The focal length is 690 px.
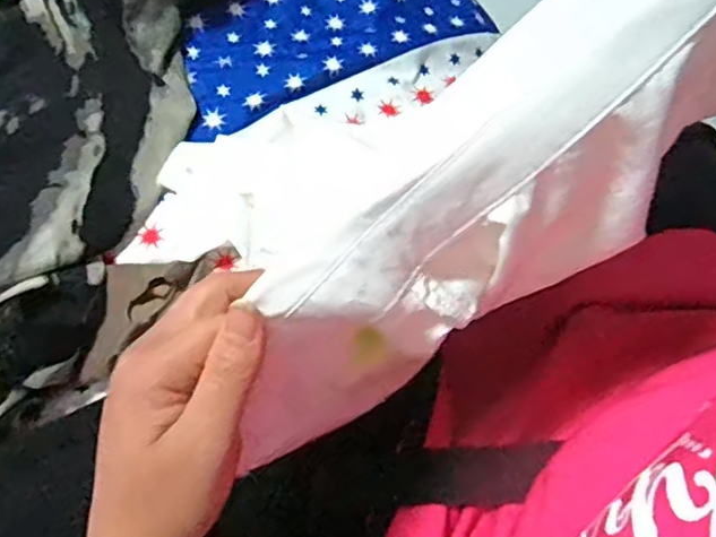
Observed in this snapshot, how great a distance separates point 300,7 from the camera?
631 millimetres

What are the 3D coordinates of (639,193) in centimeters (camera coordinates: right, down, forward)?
(11.8, -3.2, 27.9)

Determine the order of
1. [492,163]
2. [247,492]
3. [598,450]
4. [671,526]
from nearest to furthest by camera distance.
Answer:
[671,526] → [492,163] → [598,450] → [247,492]

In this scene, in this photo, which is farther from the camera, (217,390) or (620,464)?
(620,464)

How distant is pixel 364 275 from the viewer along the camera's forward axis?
0.882 ft

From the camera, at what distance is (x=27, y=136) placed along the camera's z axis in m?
0.520

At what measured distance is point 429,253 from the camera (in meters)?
0.275

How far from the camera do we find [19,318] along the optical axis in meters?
0.492

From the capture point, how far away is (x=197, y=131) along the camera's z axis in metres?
0.577

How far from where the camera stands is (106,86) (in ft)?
1.828

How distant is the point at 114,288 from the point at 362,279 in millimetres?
339

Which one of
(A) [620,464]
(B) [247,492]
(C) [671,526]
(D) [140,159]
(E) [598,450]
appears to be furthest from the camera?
(D) [140,159]

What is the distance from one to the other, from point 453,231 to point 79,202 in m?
0.359

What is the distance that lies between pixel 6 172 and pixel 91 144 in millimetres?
63

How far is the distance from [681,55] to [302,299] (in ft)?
0.563

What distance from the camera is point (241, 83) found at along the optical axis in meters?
0.590

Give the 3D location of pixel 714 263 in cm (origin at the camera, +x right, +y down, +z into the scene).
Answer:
(25.5, -0.5, 47.9)

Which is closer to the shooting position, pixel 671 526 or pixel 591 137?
pixel 671 526

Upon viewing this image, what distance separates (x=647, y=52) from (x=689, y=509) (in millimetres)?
159

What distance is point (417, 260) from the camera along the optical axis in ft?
0.905

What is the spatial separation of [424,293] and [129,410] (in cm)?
12.0

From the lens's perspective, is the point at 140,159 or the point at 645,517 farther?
the point at 140,159

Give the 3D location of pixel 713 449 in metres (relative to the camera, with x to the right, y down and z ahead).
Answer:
(0.122, 0.061, 0.238)
